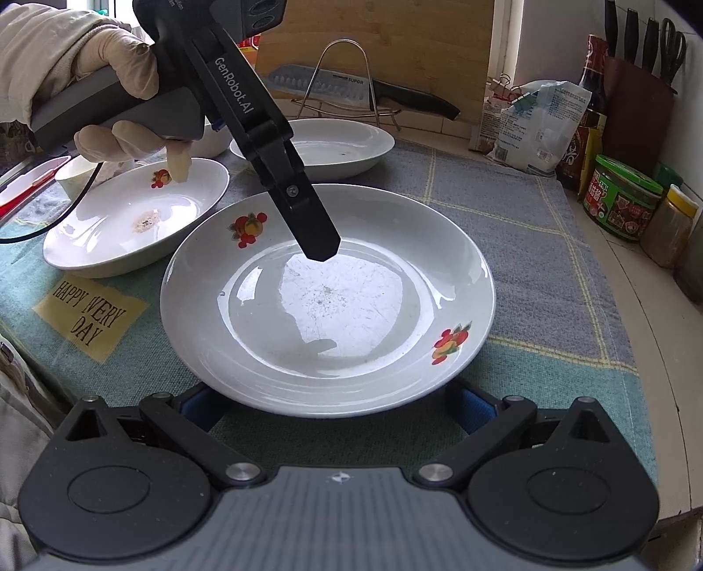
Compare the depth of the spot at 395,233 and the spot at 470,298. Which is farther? The spot at 395,233.
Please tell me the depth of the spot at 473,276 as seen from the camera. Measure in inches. 6.2 inches.
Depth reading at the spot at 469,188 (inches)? 12.7 inches.
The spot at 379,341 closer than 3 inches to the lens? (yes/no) No.
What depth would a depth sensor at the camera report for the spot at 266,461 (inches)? 4.9 inches.
